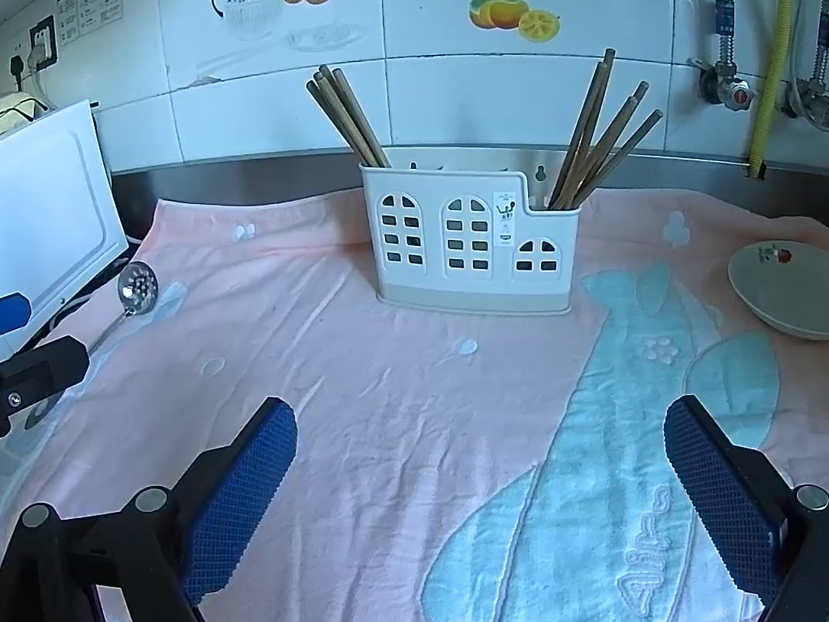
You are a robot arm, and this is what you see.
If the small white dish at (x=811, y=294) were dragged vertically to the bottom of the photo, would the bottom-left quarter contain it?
No.
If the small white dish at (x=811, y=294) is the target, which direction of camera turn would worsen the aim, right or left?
Left.
